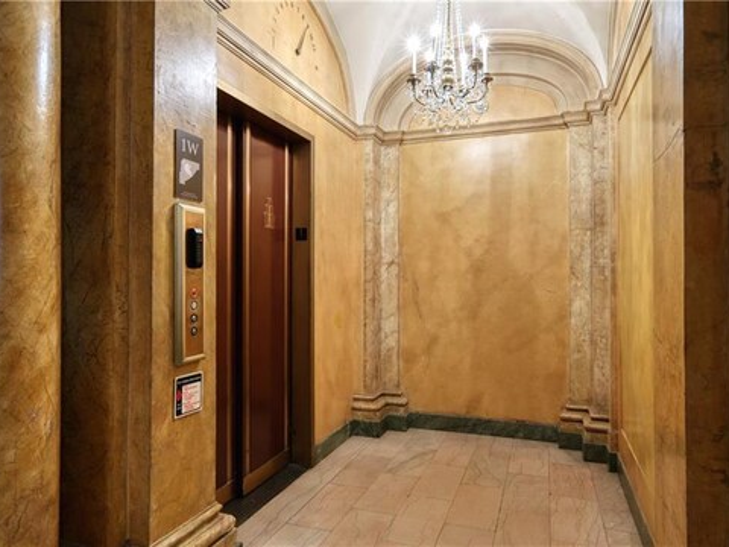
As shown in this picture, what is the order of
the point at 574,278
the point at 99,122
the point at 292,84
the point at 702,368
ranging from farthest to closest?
1. the point at 574,278
2. the point at 292,84
3. the point at 99,122
4. the point at 702,368

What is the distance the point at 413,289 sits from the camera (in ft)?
15.8

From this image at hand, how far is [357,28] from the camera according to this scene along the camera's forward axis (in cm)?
417

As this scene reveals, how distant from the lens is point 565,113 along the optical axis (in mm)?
4229

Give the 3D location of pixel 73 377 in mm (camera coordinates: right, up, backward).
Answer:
(-1184, -425, -2112)

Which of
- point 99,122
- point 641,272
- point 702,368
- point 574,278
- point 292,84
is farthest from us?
point 574,278

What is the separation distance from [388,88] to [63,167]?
318cm

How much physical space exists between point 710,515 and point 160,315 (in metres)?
2.06

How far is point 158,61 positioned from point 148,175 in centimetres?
46

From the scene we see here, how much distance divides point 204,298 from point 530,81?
3611mm

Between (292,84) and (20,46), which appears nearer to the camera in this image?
(20,46)

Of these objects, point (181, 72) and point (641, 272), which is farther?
point (641, 272)

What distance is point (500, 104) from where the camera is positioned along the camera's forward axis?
4.60 metres

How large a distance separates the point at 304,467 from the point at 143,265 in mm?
2354

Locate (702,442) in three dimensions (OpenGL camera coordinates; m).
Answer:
(1.04, -0.52, -1.53)

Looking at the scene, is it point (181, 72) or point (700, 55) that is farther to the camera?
point (181, 72)

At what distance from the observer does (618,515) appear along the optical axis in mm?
3006

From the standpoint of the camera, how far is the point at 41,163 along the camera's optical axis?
1.78 m

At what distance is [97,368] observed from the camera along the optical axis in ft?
6.82

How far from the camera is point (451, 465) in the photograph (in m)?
3.84

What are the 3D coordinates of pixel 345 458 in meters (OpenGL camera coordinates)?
(-0.15, -1.47, -4.04)

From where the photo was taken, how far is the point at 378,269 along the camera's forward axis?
4.83 m

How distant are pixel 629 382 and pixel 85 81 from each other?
11.0 feet
